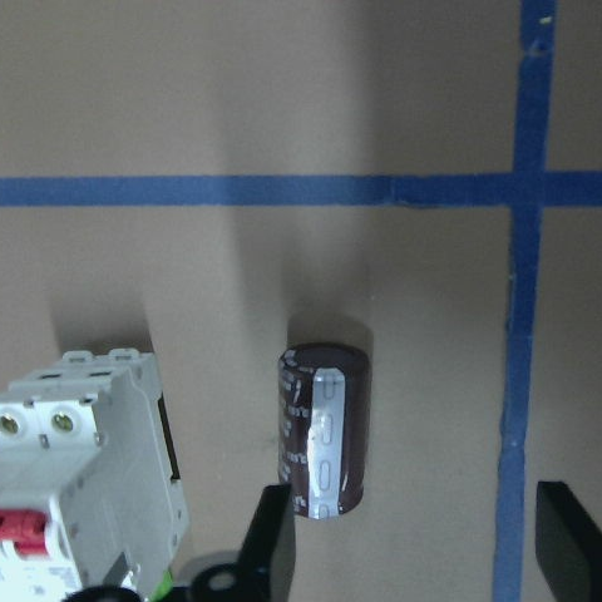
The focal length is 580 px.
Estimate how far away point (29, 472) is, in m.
0.16
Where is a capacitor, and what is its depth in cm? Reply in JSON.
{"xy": [322, 375], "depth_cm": 17.6}
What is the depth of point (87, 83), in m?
0.18
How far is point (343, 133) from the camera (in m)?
0.18
